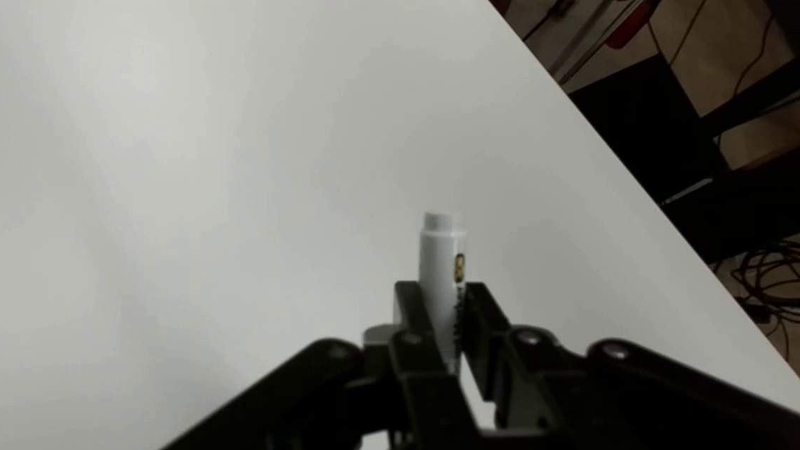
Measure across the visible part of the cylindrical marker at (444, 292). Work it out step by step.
Real span ≈ 1.3 cm
Edges: (422, 292), (464, 293)
Span in pixels = √((464 − 422)² + (293 − 292)²) = 42 px
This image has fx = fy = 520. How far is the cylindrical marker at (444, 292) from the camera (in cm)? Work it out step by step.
Distance = focal length × real span ÷ span in pixels = 520 × 1.3 ÷ 42 = 16.1 cm
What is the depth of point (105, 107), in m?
0.348
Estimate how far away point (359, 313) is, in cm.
35.4
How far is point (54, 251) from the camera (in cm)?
30.7
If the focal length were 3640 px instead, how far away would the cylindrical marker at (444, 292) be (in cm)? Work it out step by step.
Distance = focal length × real span ÷ span in pixels = 3640 × 1.3 ÷ 42 = 112.7 cm
